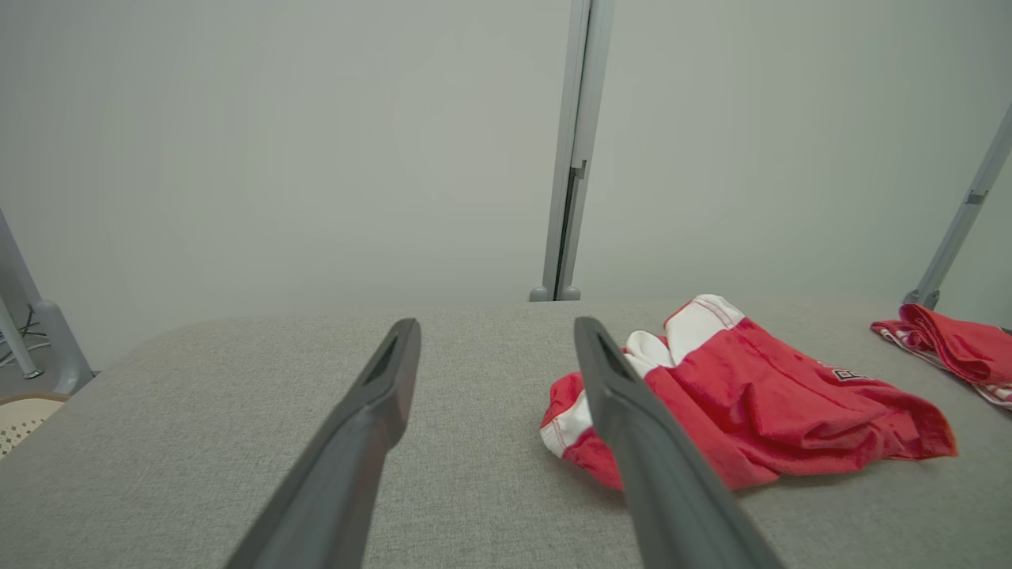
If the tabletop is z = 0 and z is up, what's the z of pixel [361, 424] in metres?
It's 0.165 m up.
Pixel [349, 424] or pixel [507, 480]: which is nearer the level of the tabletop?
Pixel [507, 480] is lower.
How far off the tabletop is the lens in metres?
The camera is at 0.216 m.
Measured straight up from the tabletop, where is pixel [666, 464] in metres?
It's 0.163 m up.
